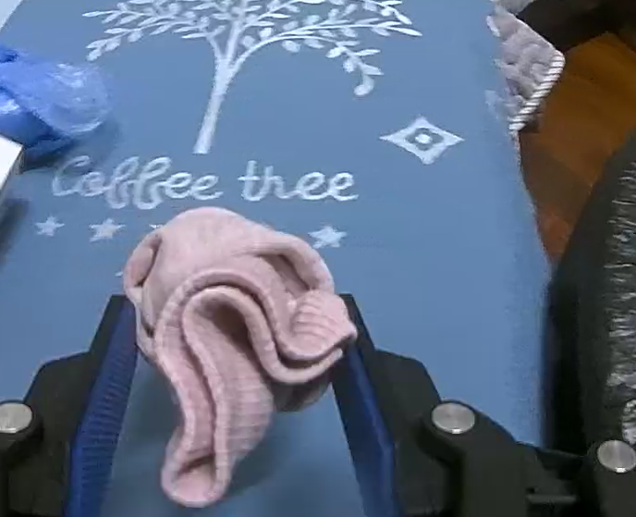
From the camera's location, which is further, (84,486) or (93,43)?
(93,43)

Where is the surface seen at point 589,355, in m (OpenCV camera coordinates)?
(0.087, 0.033, 0.166)

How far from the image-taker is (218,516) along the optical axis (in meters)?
0.15

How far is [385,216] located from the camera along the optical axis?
0.22 meters

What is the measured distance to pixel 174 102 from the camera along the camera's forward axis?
26.2cm

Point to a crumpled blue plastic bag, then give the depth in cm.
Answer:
[9, 87], 21.4 cm

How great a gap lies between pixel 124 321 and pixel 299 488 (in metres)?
0.08

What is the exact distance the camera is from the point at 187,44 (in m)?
0.29

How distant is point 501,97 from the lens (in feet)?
0.90

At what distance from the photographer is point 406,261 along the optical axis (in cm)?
20.4

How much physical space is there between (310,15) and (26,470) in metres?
0.30

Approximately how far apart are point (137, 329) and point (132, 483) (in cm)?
7.2

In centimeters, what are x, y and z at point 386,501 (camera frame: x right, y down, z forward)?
(1.1, 3.5, 7.6)

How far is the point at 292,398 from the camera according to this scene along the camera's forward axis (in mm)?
107

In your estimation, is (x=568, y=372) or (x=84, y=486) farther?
(x=568, y=372)

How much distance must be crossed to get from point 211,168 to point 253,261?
0.14 meters

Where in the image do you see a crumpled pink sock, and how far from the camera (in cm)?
(240, 318), 9.1 cm

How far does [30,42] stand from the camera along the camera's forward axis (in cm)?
30.7

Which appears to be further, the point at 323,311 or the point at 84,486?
the point at 323,311
